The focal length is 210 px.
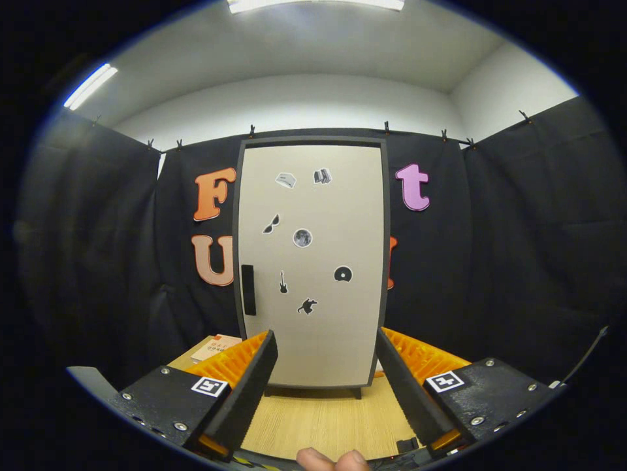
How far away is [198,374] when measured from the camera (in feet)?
0.244

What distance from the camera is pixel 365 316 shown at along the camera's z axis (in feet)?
1.093

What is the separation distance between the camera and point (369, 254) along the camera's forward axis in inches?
13.06

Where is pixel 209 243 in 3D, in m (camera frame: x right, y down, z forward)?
(-0.443, 0.032, 0.833)

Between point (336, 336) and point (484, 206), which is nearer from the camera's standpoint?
point (336, 336)

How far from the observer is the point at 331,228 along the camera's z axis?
333mm

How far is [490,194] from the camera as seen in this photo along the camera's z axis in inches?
30.56

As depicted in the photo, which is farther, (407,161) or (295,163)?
(407,161)

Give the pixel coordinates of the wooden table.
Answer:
[323,418]

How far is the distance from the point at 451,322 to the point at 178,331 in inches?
53.43

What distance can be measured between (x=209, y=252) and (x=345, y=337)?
2.355 ft

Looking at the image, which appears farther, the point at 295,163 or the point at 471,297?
the point at 471,297

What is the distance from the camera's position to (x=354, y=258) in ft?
1.092

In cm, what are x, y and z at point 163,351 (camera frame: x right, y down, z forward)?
(-80.4, 68.0, 74.7)

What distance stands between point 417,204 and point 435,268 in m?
0.323

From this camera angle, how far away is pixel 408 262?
808mm

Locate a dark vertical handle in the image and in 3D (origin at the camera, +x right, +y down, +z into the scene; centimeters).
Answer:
(249,290), at (-10.8, 10.2, 33.3)

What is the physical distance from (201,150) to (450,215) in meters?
1.208

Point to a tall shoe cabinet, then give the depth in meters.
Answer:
(312, 261), 0.332 meters

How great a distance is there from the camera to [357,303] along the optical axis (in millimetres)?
333
